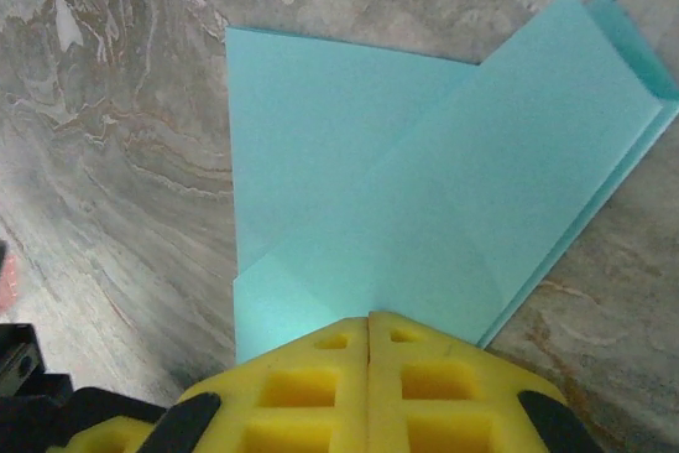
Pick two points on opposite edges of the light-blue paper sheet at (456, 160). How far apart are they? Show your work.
True size ≈ 4.5 cm
Edges: (449, 61), (469, 341)
Apparent size = √((469 - 449)² + (341 - 61)²) = 281 px
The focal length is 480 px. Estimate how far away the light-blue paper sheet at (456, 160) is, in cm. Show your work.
Distance from the camera = focal length · true size / apparent size = 480 · 4.5 / 281 = 7.7 cm
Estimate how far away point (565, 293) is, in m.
0.07
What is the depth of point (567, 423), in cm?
5.6
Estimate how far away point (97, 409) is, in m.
0.13
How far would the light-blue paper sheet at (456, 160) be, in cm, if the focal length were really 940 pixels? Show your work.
Distance from the camera = focal length · true size / apparent size = 940 · 4.5 / 281 = 15.1 cm
